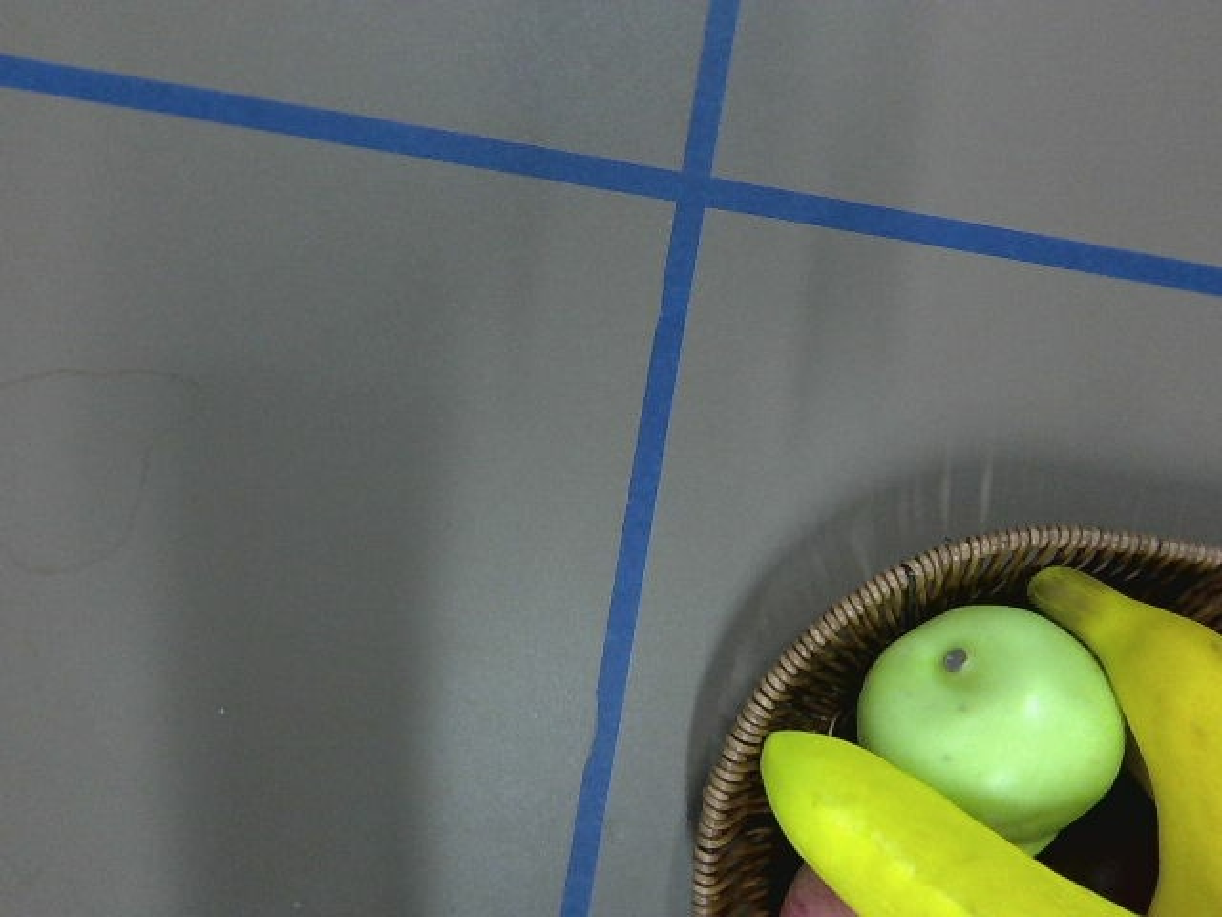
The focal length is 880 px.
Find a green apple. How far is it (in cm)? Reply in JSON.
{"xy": [986, 702], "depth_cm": 25.4}
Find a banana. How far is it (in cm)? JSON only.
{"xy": [884, 839], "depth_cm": 23.8}
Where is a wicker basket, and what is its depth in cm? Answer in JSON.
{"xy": [808, 688], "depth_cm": 28.8}
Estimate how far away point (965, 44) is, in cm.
29.9
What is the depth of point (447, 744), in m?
0.31
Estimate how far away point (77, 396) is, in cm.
29.4
